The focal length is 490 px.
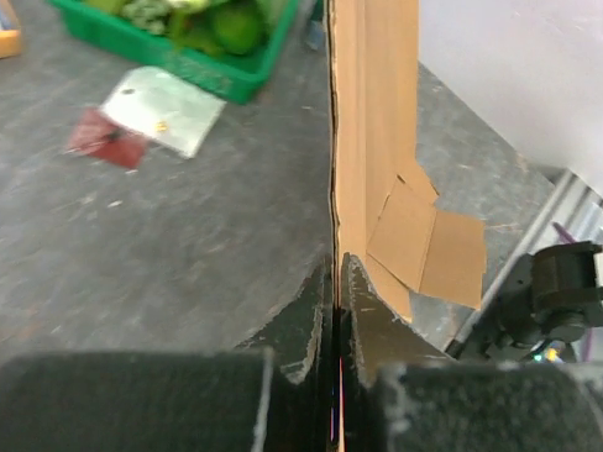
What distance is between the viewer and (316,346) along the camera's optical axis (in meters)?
0.085

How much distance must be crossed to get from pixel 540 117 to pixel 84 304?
659mm

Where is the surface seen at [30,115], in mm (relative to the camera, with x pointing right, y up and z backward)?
(-276, 114, -514)

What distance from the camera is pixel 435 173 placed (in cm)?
64.4

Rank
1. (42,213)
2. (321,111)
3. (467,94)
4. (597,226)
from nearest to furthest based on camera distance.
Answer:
1. (42,213)
2. (321,111)
3. (597,226)
4. (467,94)

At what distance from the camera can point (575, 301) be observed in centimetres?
43.4

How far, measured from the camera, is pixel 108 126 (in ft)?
1.740

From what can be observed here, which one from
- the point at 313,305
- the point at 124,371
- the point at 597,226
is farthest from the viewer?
the point at 597,226

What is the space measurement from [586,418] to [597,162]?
79.6cm

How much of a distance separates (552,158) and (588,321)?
372 millimetres

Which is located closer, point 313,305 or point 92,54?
point 313,305

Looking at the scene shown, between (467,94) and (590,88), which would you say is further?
(467,94)

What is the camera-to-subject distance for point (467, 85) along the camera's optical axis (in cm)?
75.5

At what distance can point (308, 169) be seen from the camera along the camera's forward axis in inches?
23.01

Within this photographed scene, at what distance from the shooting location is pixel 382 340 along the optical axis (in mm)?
84

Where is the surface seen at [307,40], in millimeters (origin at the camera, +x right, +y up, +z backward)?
(8, 261, -671)

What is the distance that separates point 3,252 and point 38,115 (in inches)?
6.02

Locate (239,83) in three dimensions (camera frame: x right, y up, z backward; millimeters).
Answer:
(-70, 162, -550)

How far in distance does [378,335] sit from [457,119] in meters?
0.682

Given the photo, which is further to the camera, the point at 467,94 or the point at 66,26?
the point at 467,94

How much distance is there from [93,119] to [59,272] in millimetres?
172

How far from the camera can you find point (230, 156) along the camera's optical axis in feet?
1.844

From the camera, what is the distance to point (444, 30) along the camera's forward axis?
728 millimetres
